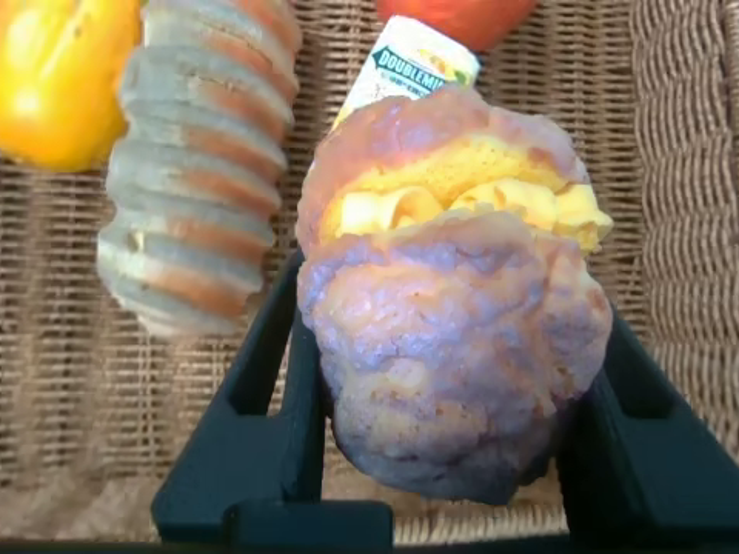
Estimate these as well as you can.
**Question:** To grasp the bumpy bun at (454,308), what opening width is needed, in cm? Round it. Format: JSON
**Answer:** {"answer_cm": 5}

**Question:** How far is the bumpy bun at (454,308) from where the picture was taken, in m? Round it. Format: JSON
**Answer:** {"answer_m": 0.07}

